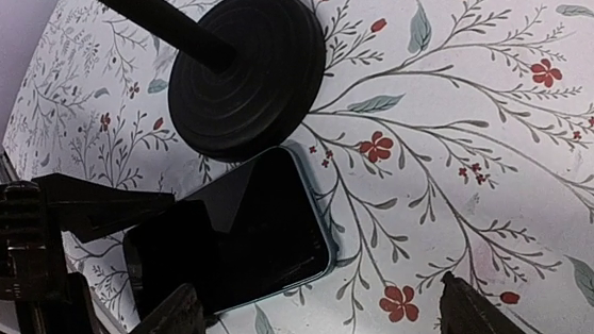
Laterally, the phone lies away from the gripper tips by 37 mm left.
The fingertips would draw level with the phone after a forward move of 73 mm.
